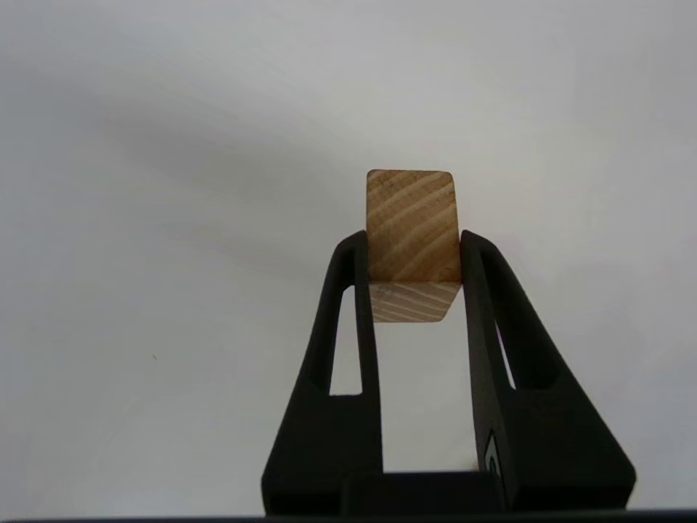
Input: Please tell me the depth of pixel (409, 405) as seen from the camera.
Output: 33.2 centimetres
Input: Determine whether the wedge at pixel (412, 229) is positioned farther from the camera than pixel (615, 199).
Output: nope
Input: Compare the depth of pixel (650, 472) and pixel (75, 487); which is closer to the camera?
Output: pixel (75, 487)
